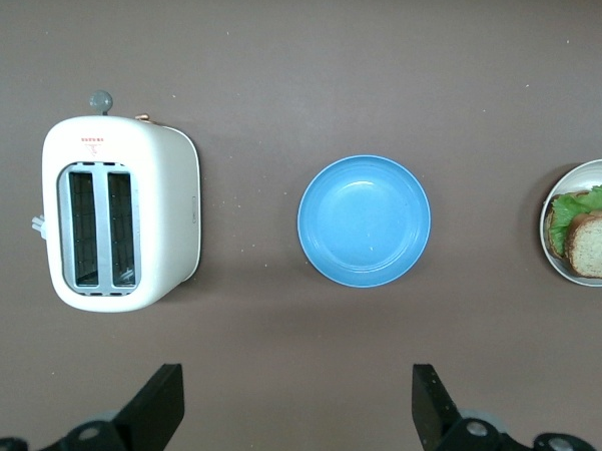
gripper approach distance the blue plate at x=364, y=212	0.434 meters
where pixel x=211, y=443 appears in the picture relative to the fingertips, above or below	below
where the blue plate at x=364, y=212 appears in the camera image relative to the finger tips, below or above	above
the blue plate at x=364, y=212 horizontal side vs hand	right
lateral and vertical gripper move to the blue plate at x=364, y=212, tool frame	right by 0.071 meters; up by 0.042 meters
